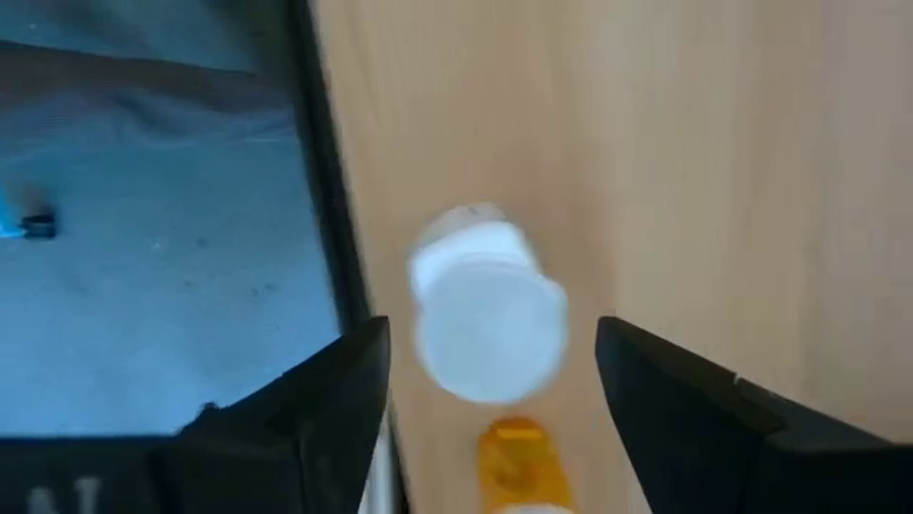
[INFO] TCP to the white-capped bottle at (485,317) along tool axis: 1.2 centimetres
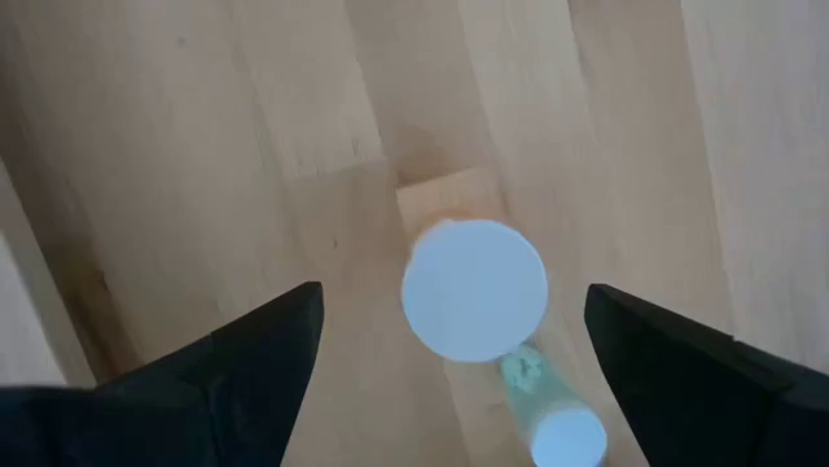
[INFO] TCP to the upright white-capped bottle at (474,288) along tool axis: 1.9 centimetres
